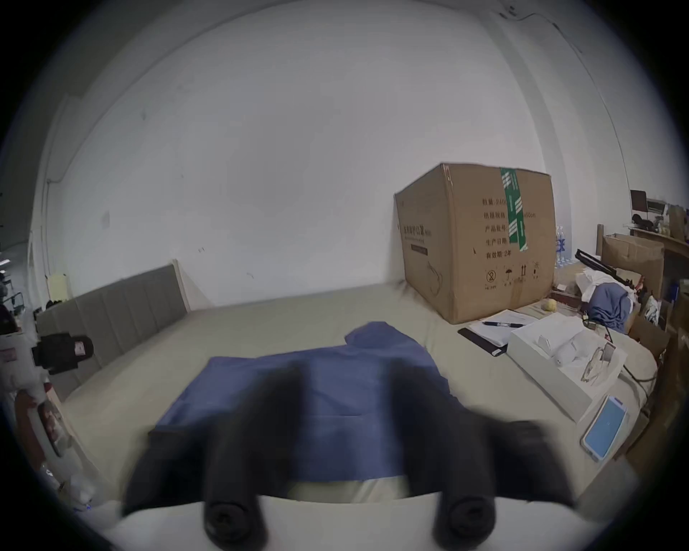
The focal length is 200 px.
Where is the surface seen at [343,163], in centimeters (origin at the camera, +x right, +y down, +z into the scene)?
(-0.6, -63.4, 103.7)

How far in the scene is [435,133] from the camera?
979 millimetres

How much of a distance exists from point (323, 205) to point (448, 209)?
2.419 feet

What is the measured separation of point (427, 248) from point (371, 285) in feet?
1.587

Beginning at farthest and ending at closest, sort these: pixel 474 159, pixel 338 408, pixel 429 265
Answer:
1. pixel 474 159
2. pixel 429 265
3. pixel 338 408

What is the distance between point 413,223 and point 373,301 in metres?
0.392

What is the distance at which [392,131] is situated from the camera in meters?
0.986

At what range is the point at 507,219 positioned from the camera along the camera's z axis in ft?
1.649

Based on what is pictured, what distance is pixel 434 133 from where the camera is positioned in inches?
38.50

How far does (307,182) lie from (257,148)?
39.6 centimetres

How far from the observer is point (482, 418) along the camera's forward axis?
24.4 centimetres

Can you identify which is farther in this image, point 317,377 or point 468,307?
point 468,307

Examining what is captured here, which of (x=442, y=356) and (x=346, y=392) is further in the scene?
(x=442, y=356)

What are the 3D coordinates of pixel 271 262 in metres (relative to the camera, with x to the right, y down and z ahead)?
(-0.434, -0.078, 1.161)

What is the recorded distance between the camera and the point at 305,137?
995 millimetres

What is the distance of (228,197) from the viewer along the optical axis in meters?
1.067

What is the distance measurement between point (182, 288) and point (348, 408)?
4.738ft

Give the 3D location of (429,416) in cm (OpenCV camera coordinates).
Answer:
(15.0, 24.9, 28.5)

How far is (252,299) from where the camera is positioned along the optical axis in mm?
1209

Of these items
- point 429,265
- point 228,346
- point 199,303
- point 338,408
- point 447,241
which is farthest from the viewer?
point 199,303

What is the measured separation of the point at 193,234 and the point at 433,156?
1.614 m

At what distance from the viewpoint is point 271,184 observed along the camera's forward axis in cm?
105.9

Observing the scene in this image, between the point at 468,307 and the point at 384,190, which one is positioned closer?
the point at 468,307
